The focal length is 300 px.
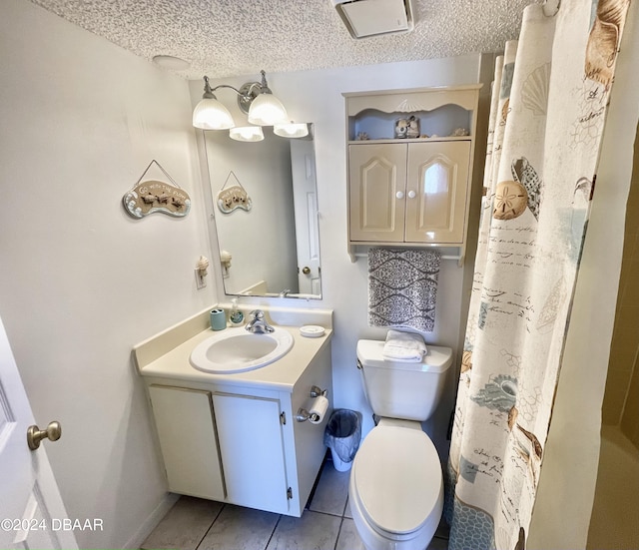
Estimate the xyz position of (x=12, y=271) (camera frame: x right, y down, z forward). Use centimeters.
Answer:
(-90, -1, 88)

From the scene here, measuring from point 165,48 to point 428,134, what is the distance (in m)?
1.16

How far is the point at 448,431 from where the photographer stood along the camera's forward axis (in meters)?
1.62

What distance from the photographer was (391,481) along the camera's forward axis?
45.6 inches

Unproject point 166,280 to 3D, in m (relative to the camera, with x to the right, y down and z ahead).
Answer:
(-0.74, 0.03, 1.44)

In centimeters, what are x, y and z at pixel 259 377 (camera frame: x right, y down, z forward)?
(-25, 42, 121)

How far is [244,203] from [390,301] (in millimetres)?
960

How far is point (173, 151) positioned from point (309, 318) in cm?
110

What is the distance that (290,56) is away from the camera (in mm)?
1275

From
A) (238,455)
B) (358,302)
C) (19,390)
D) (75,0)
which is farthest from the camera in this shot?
(358,302)

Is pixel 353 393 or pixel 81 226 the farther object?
pixel 353 393

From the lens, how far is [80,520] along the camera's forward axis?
1.09 m

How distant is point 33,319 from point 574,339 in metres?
1.42

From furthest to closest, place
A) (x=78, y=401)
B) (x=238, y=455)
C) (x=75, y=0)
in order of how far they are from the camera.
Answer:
(x=238, y=455)
(x=78, y=401)
(x=75, y=0)

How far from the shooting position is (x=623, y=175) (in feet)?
1.61

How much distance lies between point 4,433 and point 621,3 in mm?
1431

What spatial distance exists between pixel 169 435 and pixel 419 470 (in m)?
1.12

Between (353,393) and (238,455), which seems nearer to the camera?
(238,455)

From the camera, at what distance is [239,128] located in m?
1.55

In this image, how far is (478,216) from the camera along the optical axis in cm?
139

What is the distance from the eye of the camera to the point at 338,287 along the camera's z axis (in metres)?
1.65

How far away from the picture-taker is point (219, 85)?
1.51m

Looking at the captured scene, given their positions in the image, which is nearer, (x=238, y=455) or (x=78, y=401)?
(x=78, y=401)
